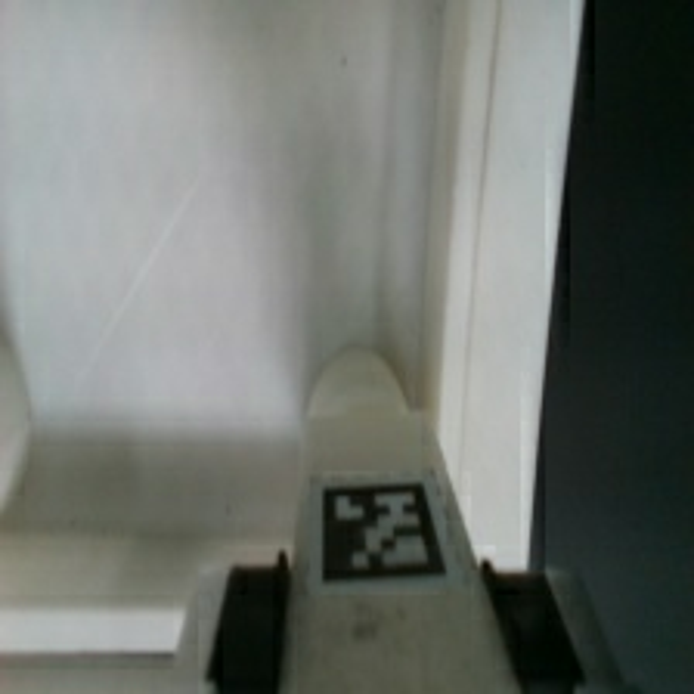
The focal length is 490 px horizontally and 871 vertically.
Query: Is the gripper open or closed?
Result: The gripper looks open, with a wide gap between its fingers.
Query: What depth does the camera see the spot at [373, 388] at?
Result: About 127 mm.
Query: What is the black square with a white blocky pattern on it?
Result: It is a printed fiducial marker stuck on the gripper's finger.
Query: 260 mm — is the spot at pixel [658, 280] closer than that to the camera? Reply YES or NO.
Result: YES.
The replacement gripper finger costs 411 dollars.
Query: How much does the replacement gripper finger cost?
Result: 411 dollars.
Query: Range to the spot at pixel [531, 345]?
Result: About 137 mm.
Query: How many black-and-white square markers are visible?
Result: Just one.
